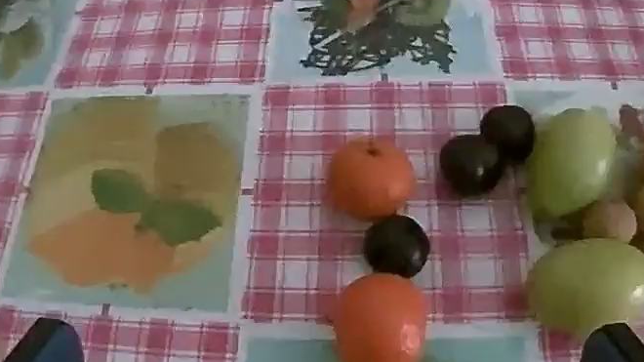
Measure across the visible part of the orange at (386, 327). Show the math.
Real size ≈ 3.2 cm
Endpoints: (334, 327), (424, 327)
Size in the image = 424 − 334 = 90 px
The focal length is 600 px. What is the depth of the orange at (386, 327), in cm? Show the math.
Depth = focal length × real size / size in the image = 600 × 3.2 / 90 = 21.3 cm
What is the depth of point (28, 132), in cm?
29.7
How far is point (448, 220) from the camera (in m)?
0.259
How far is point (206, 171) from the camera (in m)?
0.279
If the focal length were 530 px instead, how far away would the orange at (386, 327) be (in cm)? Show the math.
Depth = focal length × real size / size in the image = 530 × 3.2 / 90 = 18.8 cm
